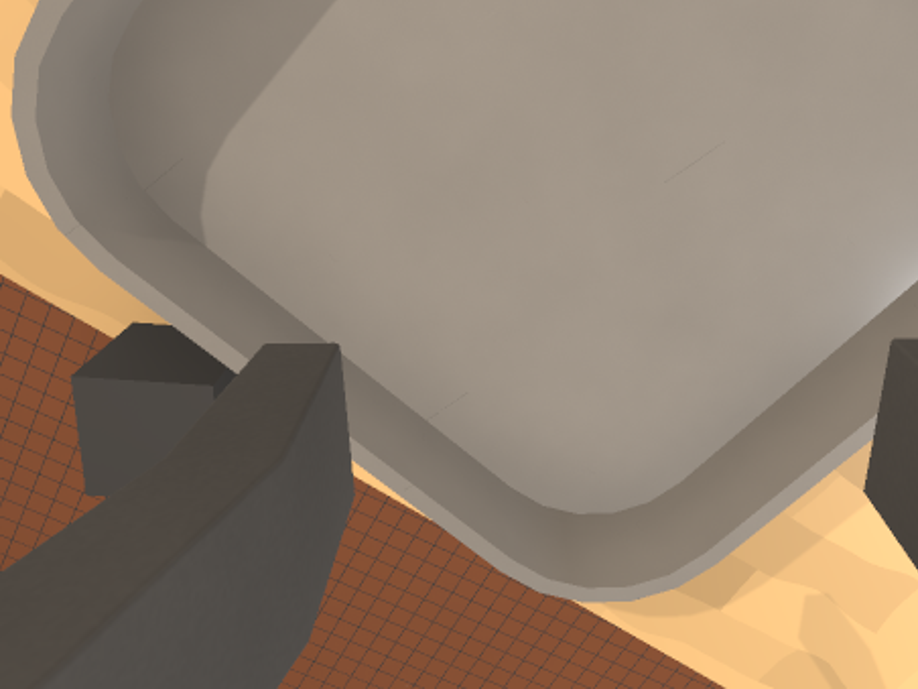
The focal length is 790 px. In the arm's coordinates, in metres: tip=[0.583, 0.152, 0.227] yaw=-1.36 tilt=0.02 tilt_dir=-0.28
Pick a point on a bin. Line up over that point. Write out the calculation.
Bin: at (559, 188)
Where the gripper would land: (544, 140)
Offset right in the image ≈ 0.006 m
Offset up in the image ≈ -0.019 m
Image right, in the arm's axes = (cos(yaw), sin(yaw)) = (cos(-1.36), sin(-1.36)) = (0.209, -0.978)
Image up, in the arm's axes = (-sin(yaw), cos(yaw)) = (0.978, 0.209)
Move = offset right · image right + offset up · image up = 0.006 · (0.209, -0.978) + (-0.019) · (0.978, 0.209) = (-0.017, -0.010) m
Target = tip + move = (0.583, 0.152) + (-0.017, -0.010) = (0.566, 0.142) m
Length of the move = √((-0.017)² + (-0.010)²) = 0.01972 m
Lined up already (within 0.02 m)? 0.01972 < 0.02, so yes
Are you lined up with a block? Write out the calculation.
Block: at (141, 401)
Where the gripper would land: (544, 140)
Offset right in the image ≈ -0.148 m
Offset up in the image ≈ -0.086 m
Image right, in the arm's axes = (cos(yaw), sin(yaw)) = (cos(-1.36), sin(-1.36)) = (0.209, -0.978)
Image up, in the arm's axes = (-sin(yaw), cos(yaw)) = (0.978, 0.209)
Move = offset right · image right + offset up · image up = -0.148 · (0.209, -0.978) + (-0.086) · (0.978, 0.209) = (-0.115, 0.127) m
Target = tip + move = (0.583, 0.152) + (-0.115, 0.127) = (0.468, 0.279) m
Length of the move = √((-0.115)² + 0.127²) = 0.171 m
Lined up (within 0.02 m)? 0.171 ≥ 0.02, so no
